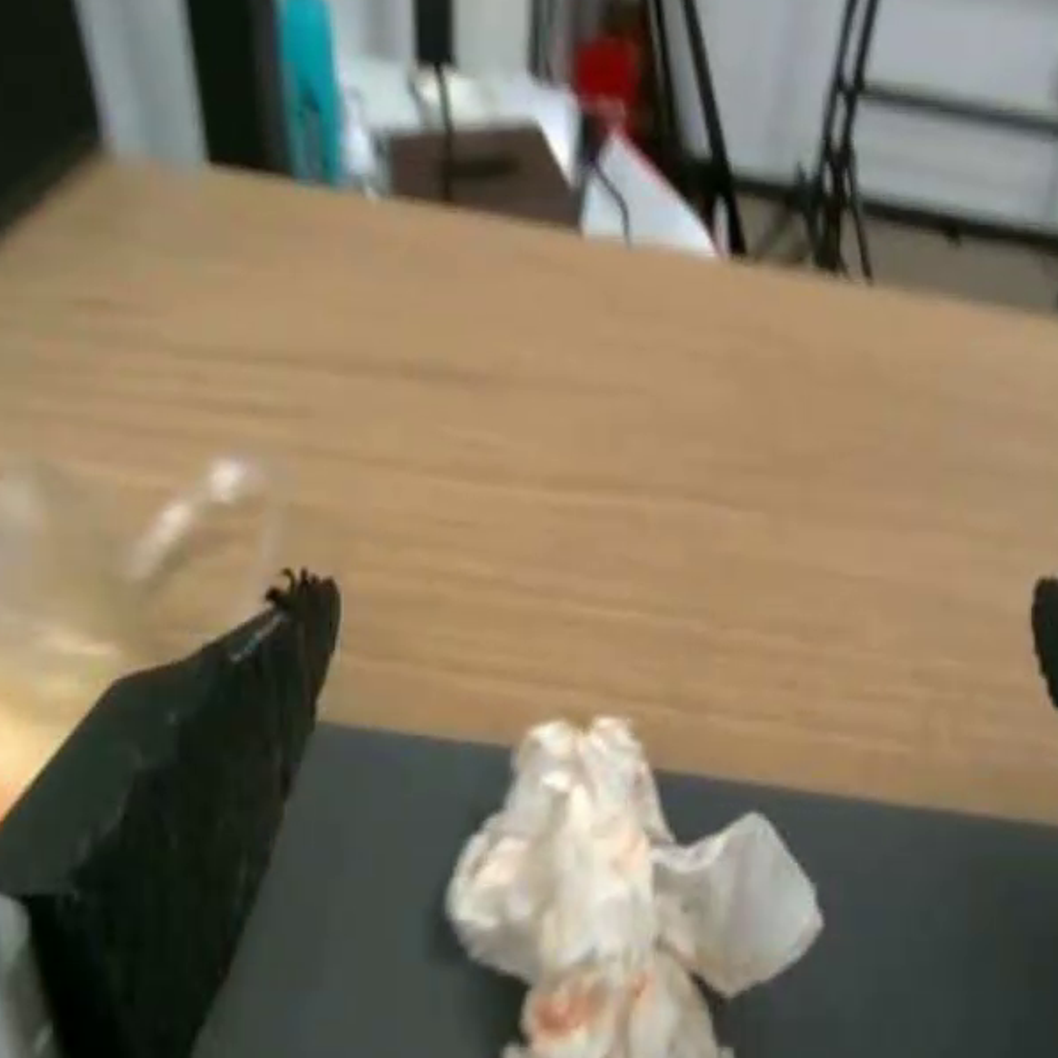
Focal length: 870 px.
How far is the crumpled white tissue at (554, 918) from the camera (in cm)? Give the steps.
Real span ≈ 5.2 cm
Opposite edges: (455, 864), (707, 1001)
Span in pixels = √((707 - 455)² + (1001 - 864)²) = 287 px
Depth = focal length × real span / span in pixels = 870 × 5.2 / 287 = 15.8 cm
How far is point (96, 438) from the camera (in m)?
0.26
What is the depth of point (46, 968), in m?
0.07
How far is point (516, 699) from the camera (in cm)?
21.9
